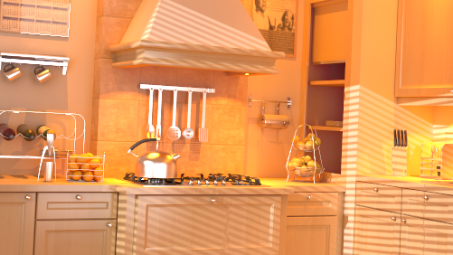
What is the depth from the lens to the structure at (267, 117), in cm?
545.9
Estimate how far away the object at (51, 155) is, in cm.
440.1
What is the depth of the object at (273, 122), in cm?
544.7
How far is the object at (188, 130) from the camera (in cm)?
505.4
